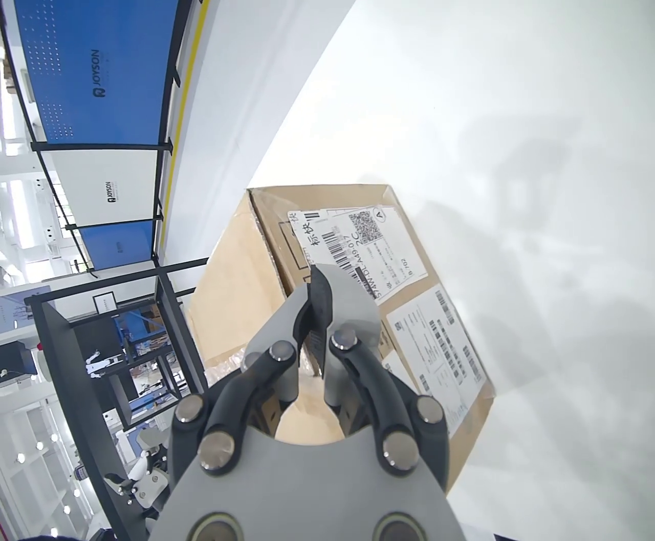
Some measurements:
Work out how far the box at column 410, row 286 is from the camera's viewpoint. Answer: About 8.3 inches.
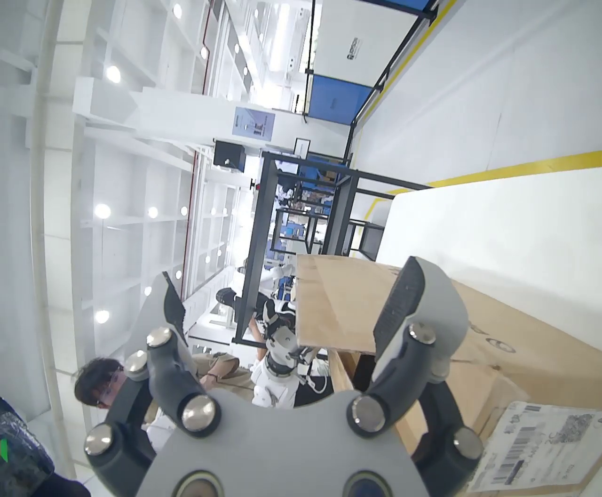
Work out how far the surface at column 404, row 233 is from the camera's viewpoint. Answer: About 23.7 inches.
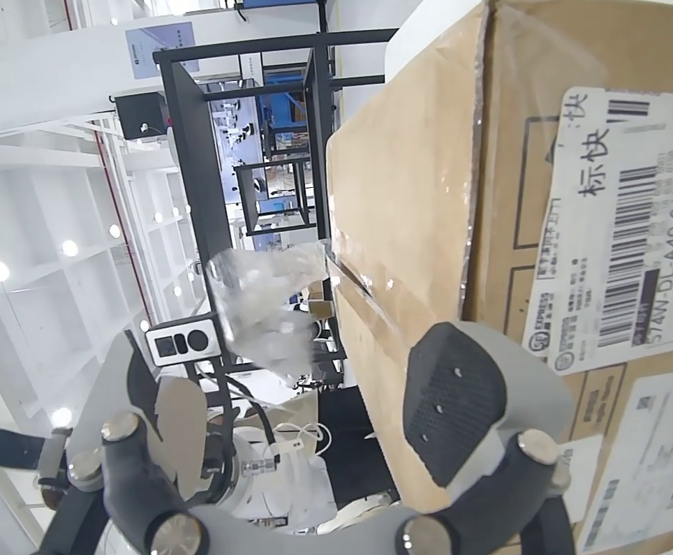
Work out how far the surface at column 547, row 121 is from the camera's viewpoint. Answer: About 3.6 inches.
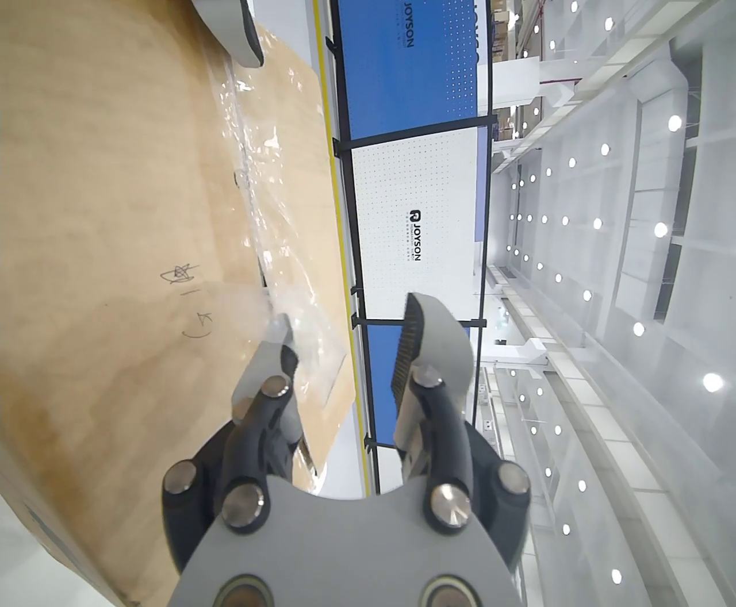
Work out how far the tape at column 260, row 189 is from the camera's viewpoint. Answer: About 6.4 inches.
